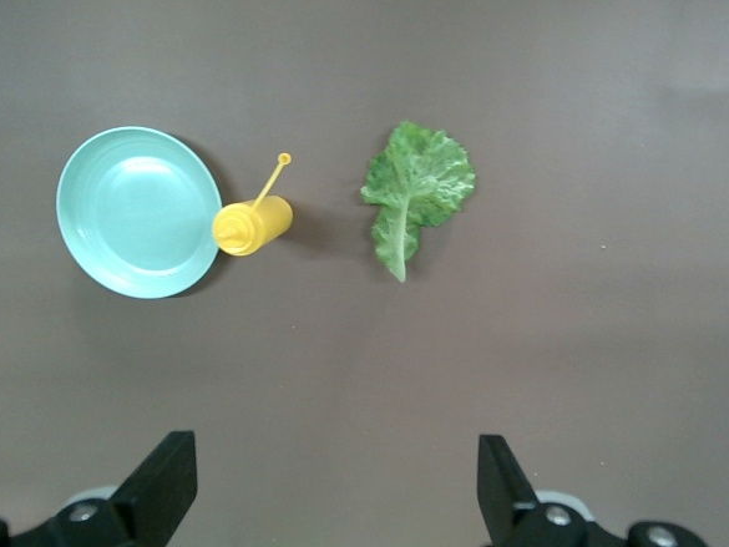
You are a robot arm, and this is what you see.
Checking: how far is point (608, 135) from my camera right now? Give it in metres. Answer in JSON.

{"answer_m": 0.528}

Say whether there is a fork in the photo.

No, there is no fork in view.

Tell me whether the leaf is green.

Yes, it is green

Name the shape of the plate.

Round

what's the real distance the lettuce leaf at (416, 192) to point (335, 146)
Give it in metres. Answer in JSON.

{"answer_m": 0.108}

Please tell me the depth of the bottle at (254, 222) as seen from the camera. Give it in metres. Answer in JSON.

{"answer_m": 0.432}

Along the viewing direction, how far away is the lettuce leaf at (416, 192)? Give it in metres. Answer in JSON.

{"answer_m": 0.535}

